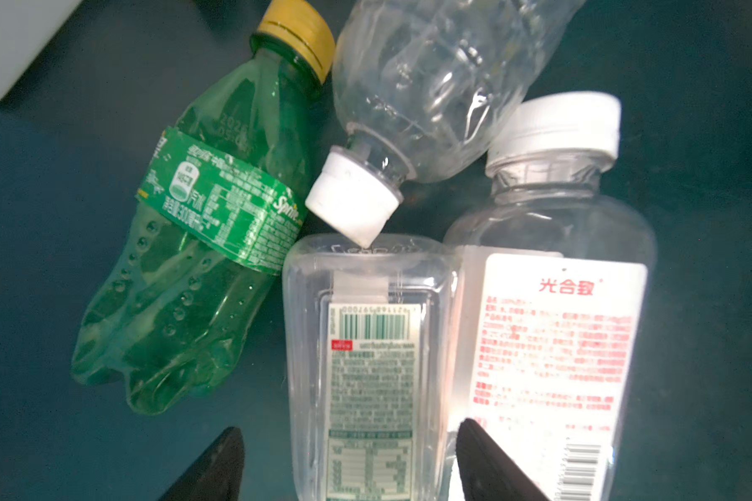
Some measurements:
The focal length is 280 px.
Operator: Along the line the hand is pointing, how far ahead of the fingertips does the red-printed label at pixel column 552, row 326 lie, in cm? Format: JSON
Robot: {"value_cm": 1.5}
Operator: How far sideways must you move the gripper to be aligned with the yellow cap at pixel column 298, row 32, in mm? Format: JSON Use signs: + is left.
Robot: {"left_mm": 16}
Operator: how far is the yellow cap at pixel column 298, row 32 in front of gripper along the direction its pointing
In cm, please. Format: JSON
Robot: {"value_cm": 7.2}
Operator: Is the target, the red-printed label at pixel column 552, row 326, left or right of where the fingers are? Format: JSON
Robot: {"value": "right"}
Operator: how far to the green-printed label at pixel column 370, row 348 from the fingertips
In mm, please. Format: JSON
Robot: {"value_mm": 34}
